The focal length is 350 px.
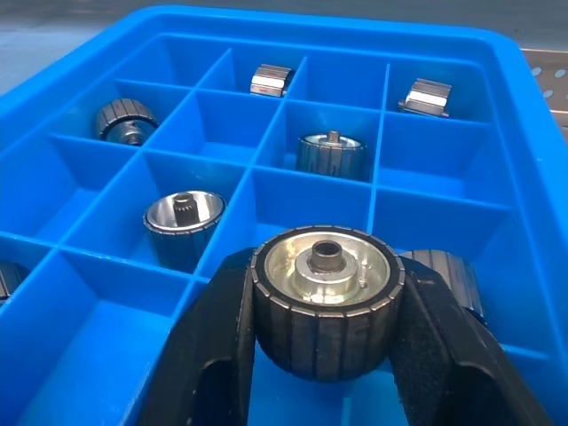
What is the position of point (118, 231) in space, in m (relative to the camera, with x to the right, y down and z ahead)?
(-0.071, 0.006, 0.147)

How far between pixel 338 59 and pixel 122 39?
125 millimetres

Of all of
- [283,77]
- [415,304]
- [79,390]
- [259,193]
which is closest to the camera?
[415,304]

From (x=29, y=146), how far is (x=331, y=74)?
16.1 centimetres

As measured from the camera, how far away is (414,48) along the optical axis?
19.7cm

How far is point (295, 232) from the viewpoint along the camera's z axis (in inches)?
3.72

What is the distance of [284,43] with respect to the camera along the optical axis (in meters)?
0.210

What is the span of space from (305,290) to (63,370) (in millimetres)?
106

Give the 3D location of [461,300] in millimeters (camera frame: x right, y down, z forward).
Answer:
(51, 25, 104)

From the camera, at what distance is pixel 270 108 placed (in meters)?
0.187

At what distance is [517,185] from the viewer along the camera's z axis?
12.8 centimetres

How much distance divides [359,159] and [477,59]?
0.309 ft

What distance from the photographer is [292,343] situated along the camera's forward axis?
0.073 m

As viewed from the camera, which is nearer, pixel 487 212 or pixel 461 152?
pixel 487 212

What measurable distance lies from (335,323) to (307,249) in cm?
2.2

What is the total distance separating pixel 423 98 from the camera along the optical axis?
18.9 centimetres

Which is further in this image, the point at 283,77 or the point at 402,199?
the point at 283,77

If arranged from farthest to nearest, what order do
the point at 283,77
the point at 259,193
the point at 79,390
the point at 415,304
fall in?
1. the point at 283,77
2. the point at 259,193
3. the point at 79,390
4. the point at 415,304

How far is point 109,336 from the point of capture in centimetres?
13.3

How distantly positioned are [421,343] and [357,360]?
1.5 cm

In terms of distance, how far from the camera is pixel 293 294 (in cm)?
7.5

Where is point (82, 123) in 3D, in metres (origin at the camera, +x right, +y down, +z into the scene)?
(-0.106, -0.048, 0.178)

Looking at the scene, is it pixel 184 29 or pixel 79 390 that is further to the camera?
pixel 184 29
